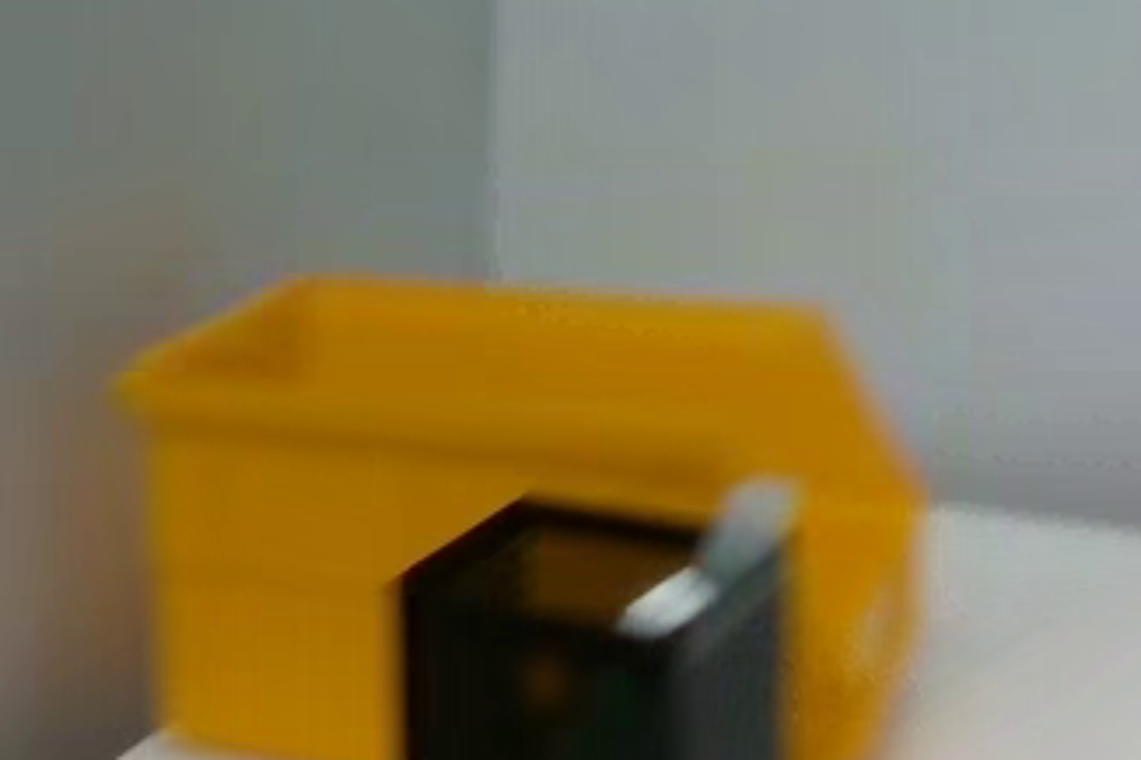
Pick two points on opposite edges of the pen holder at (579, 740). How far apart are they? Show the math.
Real size ≈ 8.8 cm
Edges: (404, 707), (782, 707)
Size in pixels = 782 − 404 = 378 px
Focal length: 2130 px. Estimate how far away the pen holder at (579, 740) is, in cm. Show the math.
Depth = focal length × real size ÷ size in pixels = 2130 × 8.8 ÷ 378 = 49.6 cm
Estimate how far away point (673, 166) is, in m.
0.925
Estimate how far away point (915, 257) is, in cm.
89.5
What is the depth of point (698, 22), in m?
0.913
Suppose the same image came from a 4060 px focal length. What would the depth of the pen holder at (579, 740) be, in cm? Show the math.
Depth = focal length × real size ÷ size in pixels = 4060 × 8.8 ÷ 378 = 94.5 cm
